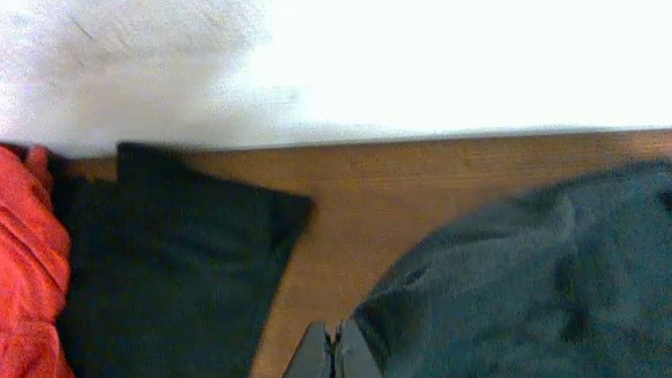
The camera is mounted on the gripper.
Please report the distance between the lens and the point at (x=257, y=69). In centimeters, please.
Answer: 21.5 cm, roughly.
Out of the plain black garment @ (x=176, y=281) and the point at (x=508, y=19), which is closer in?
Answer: the point at (x=508, y=19)
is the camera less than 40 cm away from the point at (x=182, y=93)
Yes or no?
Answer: Yes.
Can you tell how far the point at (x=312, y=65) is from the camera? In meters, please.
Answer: Maybe 0.209 m.
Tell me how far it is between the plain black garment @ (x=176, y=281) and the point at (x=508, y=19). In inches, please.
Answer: That's roughly 9.6 in.
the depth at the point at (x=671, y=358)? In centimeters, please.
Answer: The depth is 20.3 cm.
